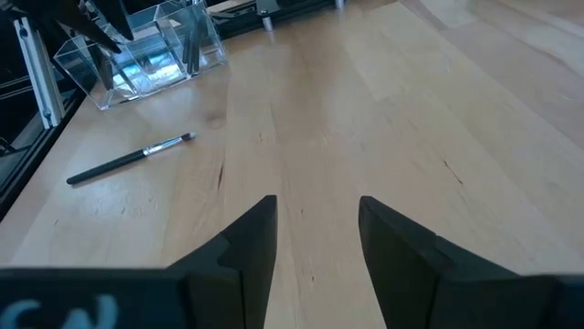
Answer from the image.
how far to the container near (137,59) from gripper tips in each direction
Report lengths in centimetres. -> left 20.1 centimetres, then up 4.9 centimetres, then forward 28.9 centimetres
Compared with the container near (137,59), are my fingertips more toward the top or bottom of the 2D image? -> bottom
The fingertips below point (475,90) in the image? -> yes
